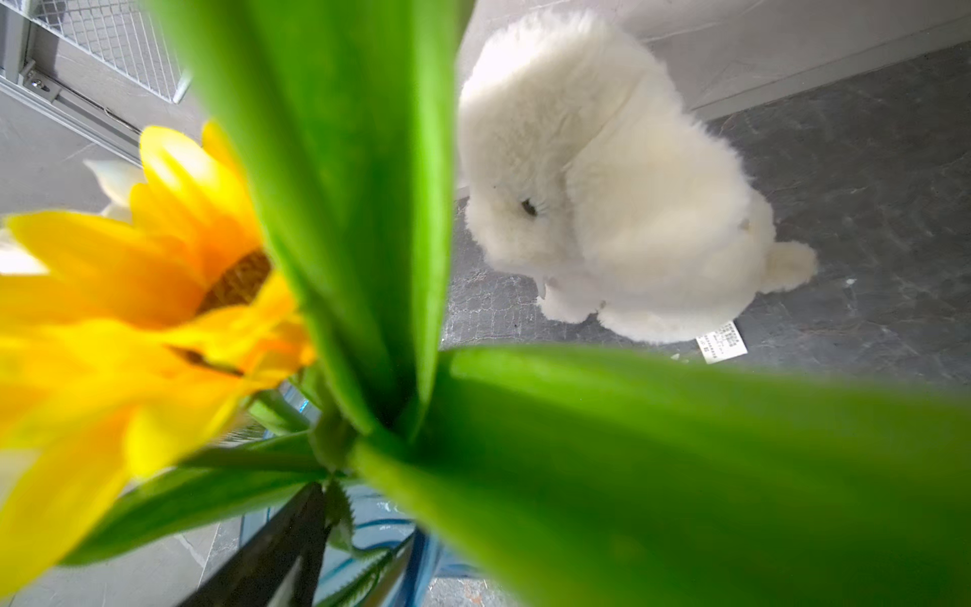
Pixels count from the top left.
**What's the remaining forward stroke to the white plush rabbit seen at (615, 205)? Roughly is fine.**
7 centimetres.

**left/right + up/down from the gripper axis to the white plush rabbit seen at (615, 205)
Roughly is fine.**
6 centimetres right, 6 centimetres up.

